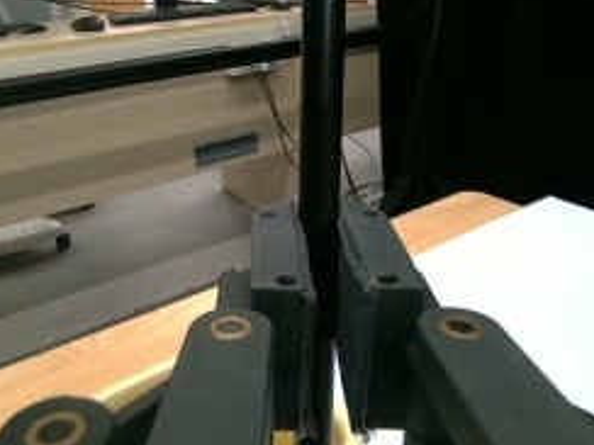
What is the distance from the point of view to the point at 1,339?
1.413 m

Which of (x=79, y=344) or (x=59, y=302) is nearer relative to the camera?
(x=79, y=344)

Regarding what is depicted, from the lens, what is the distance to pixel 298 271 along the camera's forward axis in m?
0.083

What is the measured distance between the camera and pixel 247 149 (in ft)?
5.330

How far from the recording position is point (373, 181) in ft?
6.677

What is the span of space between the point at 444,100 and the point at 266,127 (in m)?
0.522

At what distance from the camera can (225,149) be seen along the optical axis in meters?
1.579

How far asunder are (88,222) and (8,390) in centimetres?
178.6

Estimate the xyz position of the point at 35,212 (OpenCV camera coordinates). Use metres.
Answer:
(-0.678, -0.026, 1.322)

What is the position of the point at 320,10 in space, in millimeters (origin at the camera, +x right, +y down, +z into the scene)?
(4, -38, 93)

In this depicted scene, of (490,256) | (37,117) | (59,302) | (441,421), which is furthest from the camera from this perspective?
(59,302)

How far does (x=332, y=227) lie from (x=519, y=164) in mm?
1472

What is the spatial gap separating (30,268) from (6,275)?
7.8 cm

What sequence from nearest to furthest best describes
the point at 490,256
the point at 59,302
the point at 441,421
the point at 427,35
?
the point at 441,421 → the point at 490,256 → the point at 427,35 → the point at 59,302

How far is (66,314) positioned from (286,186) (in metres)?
0.805

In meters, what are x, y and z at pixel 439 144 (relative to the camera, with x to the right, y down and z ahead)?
(0.401, -0.222, 1.525)

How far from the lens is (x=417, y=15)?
1.371 metres

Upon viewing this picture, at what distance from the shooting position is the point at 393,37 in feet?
4.520

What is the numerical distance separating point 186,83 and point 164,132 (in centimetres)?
14.6

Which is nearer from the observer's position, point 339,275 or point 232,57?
point 339,275

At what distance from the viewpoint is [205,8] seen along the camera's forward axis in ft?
5.206

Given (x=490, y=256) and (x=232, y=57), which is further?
(x=232, y=57)

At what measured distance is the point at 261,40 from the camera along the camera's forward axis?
1.216m
